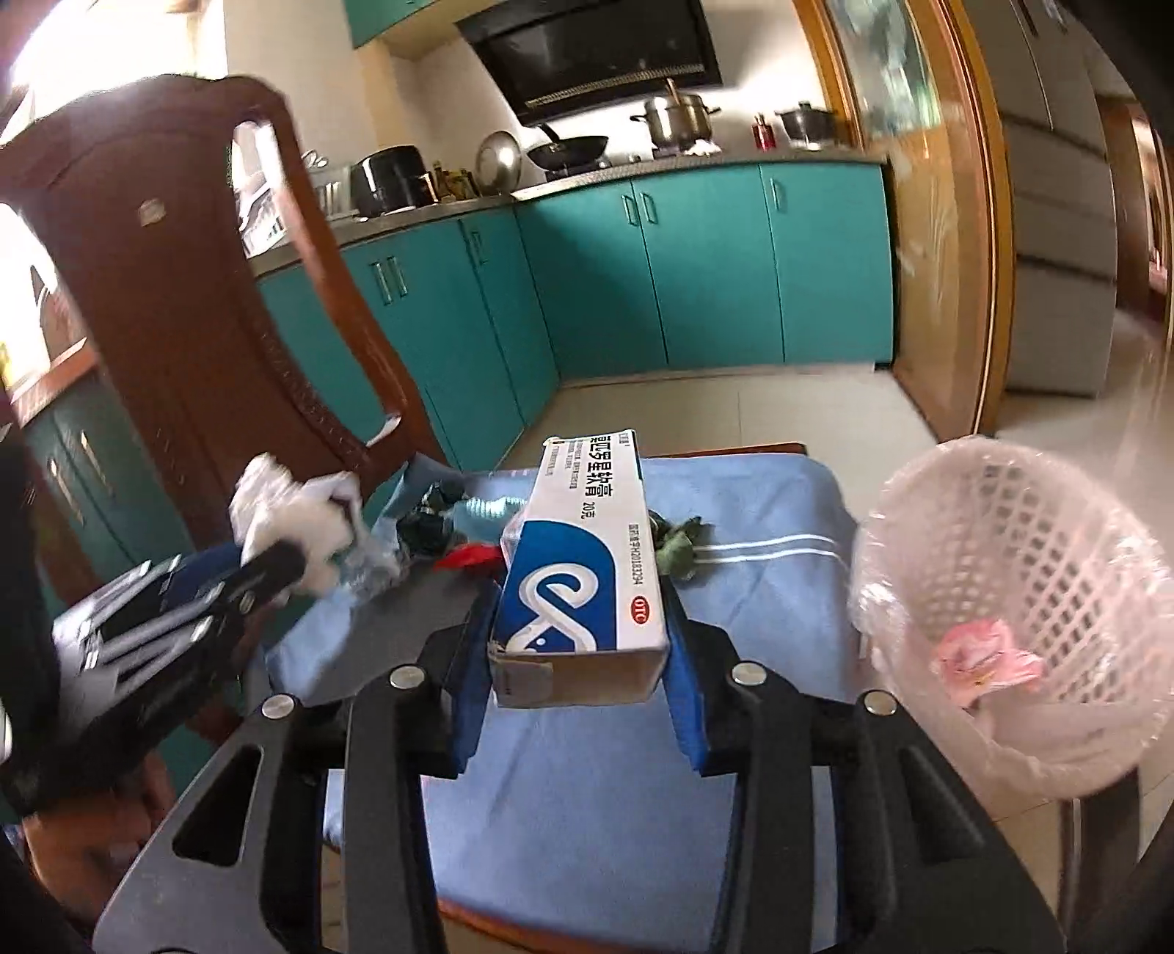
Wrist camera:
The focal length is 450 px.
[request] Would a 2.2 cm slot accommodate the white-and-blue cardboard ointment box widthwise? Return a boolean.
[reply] false
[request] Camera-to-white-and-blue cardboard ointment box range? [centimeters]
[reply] 10.3 cm
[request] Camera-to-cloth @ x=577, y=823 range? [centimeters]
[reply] 17.8 cm
